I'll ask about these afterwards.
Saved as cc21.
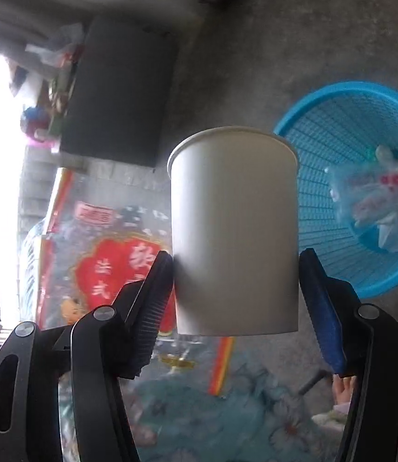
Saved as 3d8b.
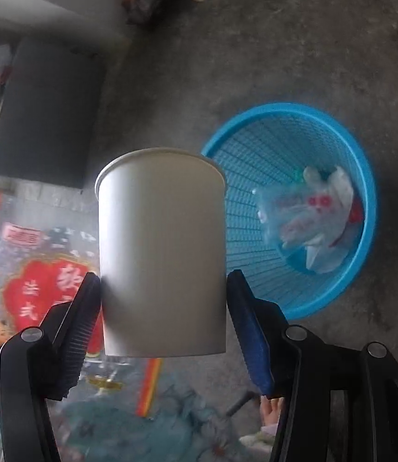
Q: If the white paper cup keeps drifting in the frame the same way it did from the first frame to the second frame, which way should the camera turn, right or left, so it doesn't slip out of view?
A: left
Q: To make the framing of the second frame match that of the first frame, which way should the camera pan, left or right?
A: left
